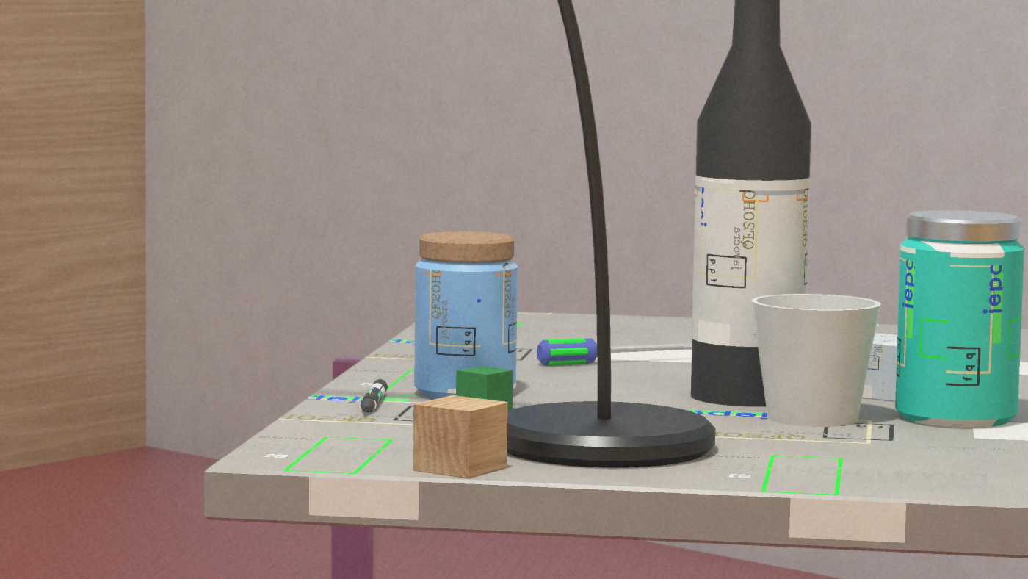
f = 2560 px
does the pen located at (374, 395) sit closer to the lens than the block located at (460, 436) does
No.
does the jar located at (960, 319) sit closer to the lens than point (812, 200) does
Yes.
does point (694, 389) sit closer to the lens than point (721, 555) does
Yes.
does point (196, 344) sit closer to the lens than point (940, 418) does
No.
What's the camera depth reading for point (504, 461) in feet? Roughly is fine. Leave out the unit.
5
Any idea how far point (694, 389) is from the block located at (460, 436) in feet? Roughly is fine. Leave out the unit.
1
